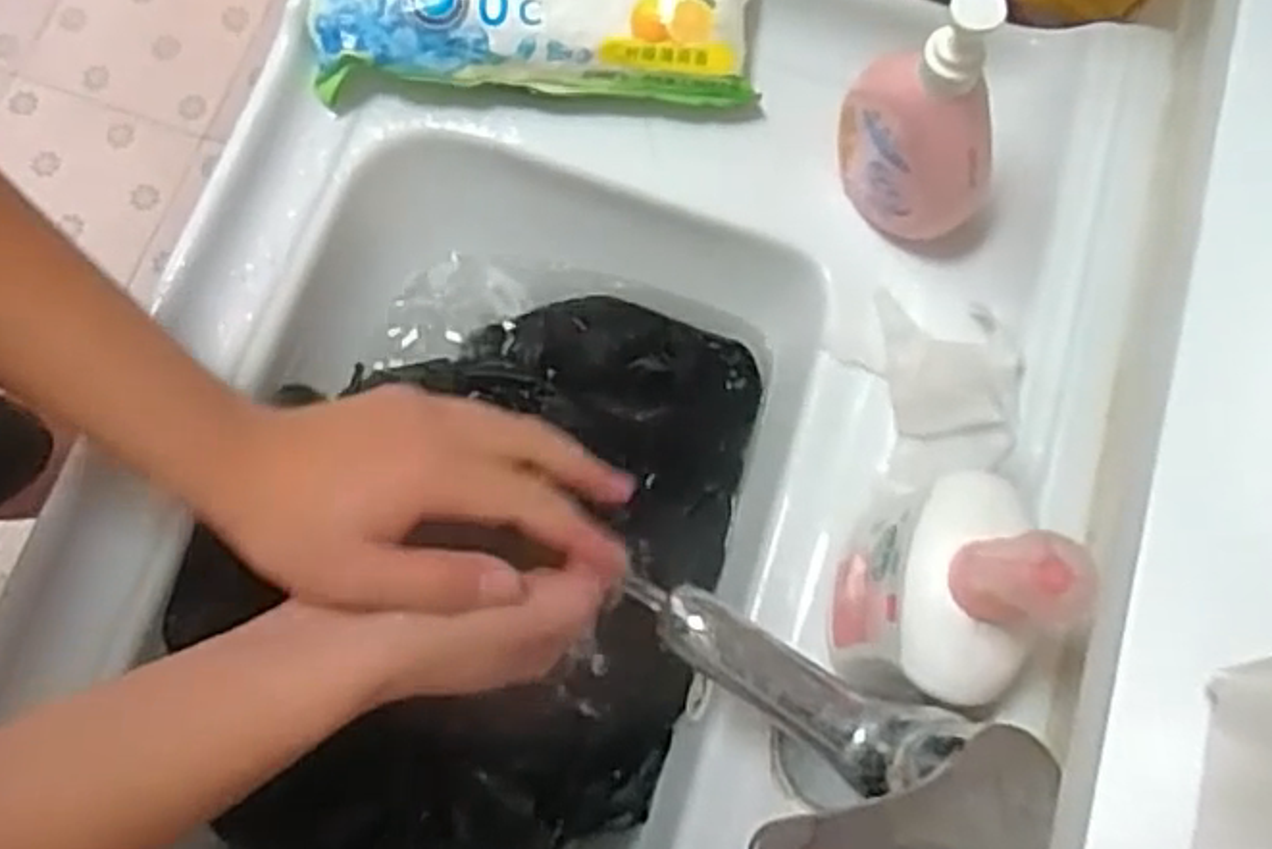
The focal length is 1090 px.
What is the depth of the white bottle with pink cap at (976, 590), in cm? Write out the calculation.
Edges: (833, 590), (1094, 590)
True span ≈ 11.1 cm
Span in pixels = 1094 - 833 = 261 px
Distance from the camera = focal length × true span / span in pixels = 1090 × 11.1 / 261 = 46.4 cm
